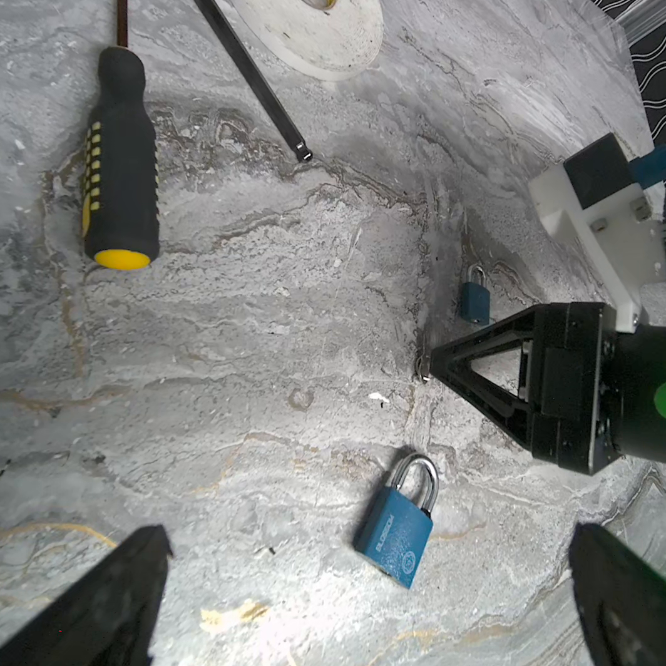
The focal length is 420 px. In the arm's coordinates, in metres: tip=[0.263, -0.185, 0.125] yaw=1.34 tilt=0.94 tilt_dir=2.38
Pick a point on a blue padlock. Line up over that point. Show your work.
Blue padlock: at (397, 529)
Spot straight below the gripper: (214, 505)
Error right in the image ≈ 0.091 m
Error up in the image ≈ -0.016 m
Image right, in the arm's axes = (cos(yaw), sin(yaw)) = (cos(1.34), sin(1.34)) = (0.229, 0.973)
Image up, in the arm's axes = (-sin(yaw), cos(yaw)) = (-0.973, 0.229)
Move = error right × image right + error up × image up = 0.091 × (0.229, 0.973) + (-0.016) × (-0.973, 0.229) = (0.036, 0.085) m
New position = tip + move = (0.263, -0.185) + (0.036, 0.085) = (0.299, -0.100) m
Distance to move = √(0.036² + 0.085²) = 0.092 m
Already lined up (within 0.02 m)? 0.092 ≥ 0.02, so no
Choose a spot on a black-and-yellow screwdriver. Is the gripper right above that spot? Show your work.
Black-and-yellow screwdriver: at (121, 240)
Spot straight below the gripper: (214, 505)
Error right in the image ≈ -0.054 m
Error up in the image ≈ 0.093 m
Image right, in the arm's axes = (cos(yaw), sin(yaw)) = (cos(1.34), sin(1.34)) = (0.229, 0.973)
Image up, in the arm's axes = (-sin(yaw), cos(yaw)) = (-0.973, 0.229)
Move = error right × image right + error up × image up = -0.054 × (0.229, 0.973) + 0.093 × (-0.973, 0.229) = (-0.103, -0.031) m
New position = tip + move = (0.263, -0.185) + (-0.103, -0.031) = (0.160, -0.216) m
Distance to move = √((-0.103)² + (-0.031)²) = 0.108 m
Lined up (within 0.02 m)? 0.108 ≥ 0.02, so no
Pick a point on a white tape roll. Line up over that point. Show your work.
White tape roll: at (322, 34)
Spot straight below the gripper: (214, 505)
Error right in the image ≈ 0.034 m
Error up in the image ≈ 0.259 m
Image right, in the arm's axes = (cos(yaw), sin(yaw)) = (cos(1.34), sin(1.34)) = (0.229, 0.973)
Image up, in the arm's axes = (-sin(yaw), cos(yaw)) = (-0.973, 0.229)
Move = error right × image right + error up × image up = 0.034 × (0.229, 0.973) + 0.259 × (-0.973, 0.229) = (-0.244, 0.092) m
New position = tip + move = (0.263, -0.185) + (-0.244, 0.092) = (0.019, -0.093) m
Distance to move = √((-0.244)² + 0.092²) = 0.261 m
Already lined up (within 0.02 m)? 0.261 ≥ 0.02, so no
